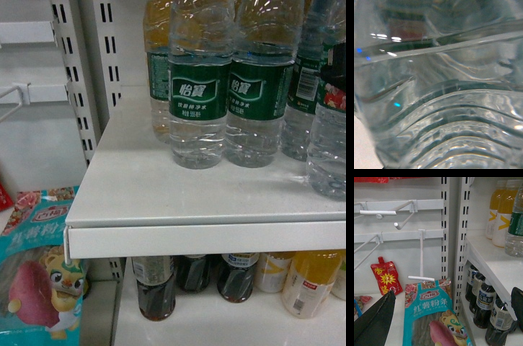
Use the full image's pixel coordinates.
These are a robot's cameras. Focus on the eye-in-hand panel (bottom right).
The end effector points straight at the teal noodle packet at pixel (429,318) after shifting two inches to the left and twelve inches down.
